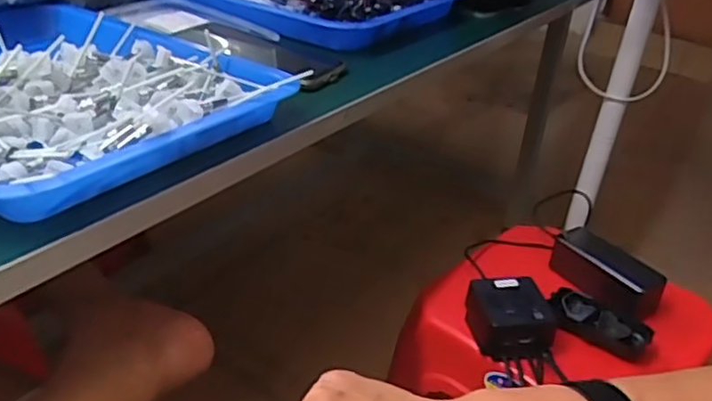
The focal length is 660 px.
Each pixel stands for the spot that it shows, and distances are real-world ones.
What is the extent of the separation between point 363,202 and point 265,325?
0.47 m

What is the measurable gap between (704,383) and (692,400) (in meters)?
0.02

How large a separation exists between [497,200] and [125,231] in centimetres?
147.6

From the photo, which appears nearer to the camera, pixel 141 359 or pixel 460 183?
pixel 141 359

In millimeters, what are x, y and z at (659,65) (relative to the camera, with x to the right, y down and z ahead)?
(1078, -479, 2299)

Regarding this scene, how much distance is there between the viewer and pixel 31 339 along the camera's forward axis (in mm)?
620

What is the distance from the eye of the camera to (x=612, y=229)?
1.95 meters

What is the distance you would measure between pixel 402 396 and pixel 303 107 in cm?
31.0

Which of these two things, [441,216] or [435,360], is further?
[441,216]

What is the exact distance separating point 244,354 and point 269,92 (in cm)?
90.2

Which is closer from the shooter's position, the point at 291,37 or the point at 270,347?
the point at 291,37

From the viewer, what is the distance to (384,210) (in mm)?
1695

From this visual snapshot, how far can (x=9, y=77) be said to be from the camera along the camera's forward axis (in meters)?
0.47

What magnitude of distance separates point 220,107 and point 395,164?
124.8 centimetres

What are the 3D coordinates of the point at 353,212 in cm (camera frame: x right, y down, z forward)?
(-0.4, 3.0, 167.7)

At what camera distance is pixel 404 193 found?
170.6 centimetres

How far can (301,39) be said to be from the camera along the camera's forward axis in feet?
2.29

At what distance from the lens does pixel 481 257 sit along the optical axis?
2.771 feet

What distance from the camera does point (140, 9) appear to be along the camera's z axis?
0.72 metres

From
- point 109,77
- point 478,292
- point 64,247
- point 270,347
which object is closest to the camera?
point 64,247

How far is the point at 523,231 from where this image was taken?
85.8 cm

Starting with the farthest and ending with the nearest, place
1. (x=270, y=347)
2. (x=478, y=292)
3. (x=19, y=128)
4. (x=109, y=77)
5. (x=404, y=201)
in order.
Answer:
(x=404, y=201)
(x=270, y=347)
(x=478, y=292)
(x=109, y=77)
(x=19, y=128)

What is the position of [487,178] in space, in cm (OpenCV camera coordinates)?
(37.2, -6.2, 184.7)
